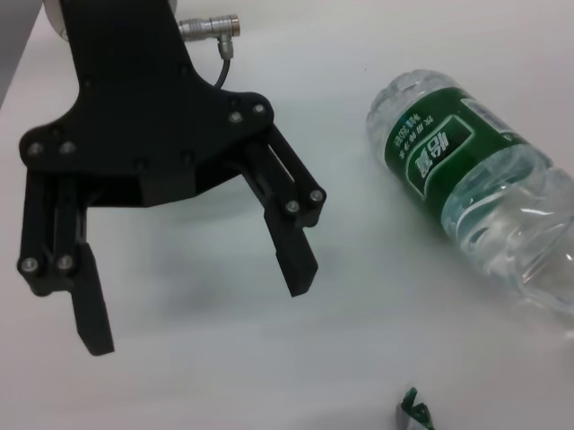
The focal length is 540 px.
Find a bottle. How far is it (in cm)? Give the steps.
Position in the image: (475, 205)
Opposite edges: (451, 238), (529, 143)
Apparent size = √((529 − 451)² + (238 − 143)²) = 123 px
Physical size ≈ 5.8 cm
Depth = focal length × physical size ÷ apparent size = 540 × 5.8 ÷ 123 = 25.5 cm
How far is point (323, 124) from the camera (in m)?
0.377
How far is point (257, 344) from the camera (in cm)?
26.7
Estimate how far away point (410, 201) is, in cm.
32.3
